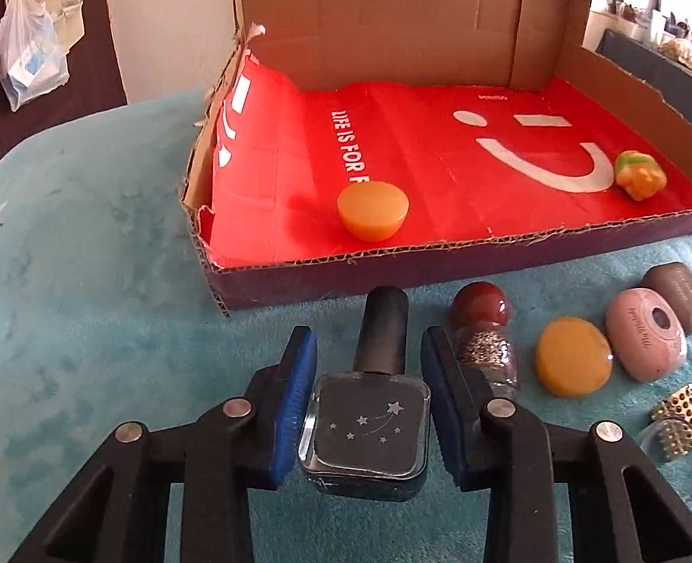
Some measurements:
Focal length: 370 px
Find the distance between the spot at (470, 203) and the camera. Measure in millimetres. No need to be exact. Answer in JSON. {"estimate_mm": 211}
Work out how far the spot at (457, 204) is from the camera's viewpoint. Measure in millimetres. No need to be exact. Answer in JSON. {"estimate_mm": 210}
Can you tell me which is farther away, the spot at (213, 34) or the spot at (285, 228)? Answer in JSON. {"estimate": "spot at (213, 34)"}
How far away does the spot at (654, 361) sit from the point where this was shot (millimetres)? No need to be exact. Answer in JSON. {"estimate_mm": 121}
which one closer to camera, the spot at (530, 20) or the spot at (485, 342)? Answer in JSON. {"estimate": "spot at (485, 342)"}
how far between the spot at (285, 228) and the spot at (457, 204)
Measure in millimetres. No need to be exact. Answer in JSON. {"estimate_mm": 102}
